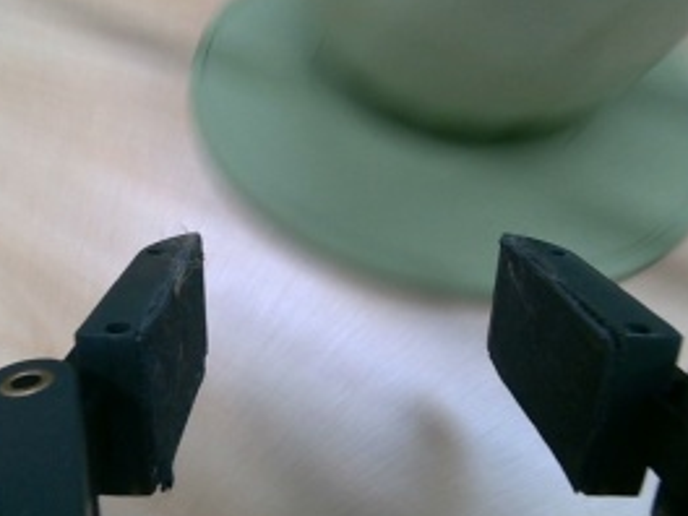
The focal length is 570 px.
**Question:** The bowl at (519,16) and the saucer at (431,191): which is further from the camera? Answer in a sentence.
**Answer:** It would be the saucer.

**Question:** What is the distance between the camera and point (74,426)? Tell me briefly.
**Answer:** Roughly 5.6 cm.

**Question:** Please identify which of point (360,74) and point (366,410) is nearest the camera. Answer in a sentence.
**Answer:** It looks like point (366,410) is nearer.

